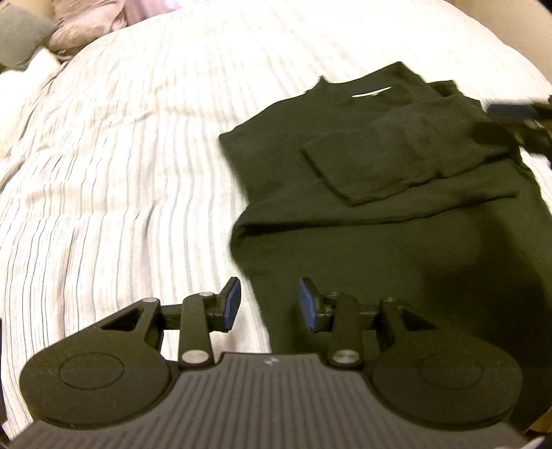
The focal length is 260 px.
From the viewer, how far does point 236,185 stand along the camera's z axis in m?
0.299

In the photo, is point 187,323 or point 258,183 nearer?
point 187,323

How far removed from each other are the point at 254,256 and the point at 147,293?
0.393 feet

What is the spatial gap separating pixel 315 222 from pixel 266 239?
50mm

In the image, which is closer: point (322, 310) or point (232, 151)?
point (322, 310)

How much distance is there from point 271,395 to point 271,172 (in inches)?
10.23

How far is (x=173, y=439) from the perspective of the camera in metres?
0.035

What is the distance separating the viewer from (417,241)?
24.0 cm

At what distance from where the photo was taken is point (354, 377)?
0.056 meters

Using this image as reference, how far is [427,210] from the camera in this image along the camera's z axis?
0.817ft

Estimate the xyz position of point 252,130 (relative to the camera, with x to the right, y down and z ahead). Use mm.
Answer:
(-32, -140, 333)

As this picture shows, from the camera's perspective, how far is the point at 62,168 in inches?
12.12

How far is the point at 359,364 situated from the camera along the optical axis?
0.061 metres

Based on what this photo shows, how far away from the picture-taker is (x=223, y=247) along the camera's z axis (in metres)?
0.261

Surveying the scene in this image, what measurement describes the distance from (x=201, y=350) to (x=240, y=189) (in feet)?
0.797

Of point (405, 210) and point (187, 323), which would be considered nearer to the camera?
point (187, 323)

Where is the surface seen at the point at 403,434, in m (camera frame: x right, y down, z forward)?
(0.026, 0.041, 0.036)

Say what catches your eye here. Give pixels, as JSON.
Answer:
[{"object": "striped white bedcover", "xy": [120, 207]}]
